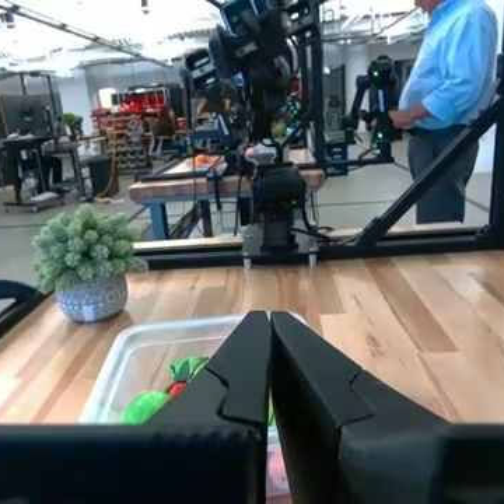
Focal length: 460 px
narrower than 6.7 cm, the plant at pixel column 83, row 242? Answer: No.
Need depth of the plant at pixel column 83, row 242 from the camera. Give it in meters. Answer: It's roughly 0.572 m from the lens.
